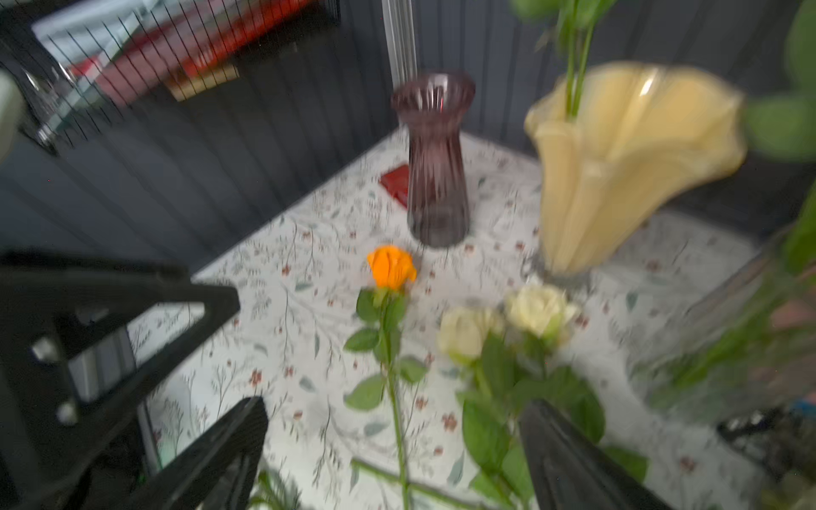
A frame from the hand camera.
### Nudging the purple vase sideways with fingers on its right side in the camera's view: away from the gripper or toward the gripper? Answer in JSON.
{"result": "toward the gripper"}

### If the picture loses rows of pixels from its top, does the purple vase outlast the orange rose at (389, 261)? Answer in JSON.
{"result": "no"}

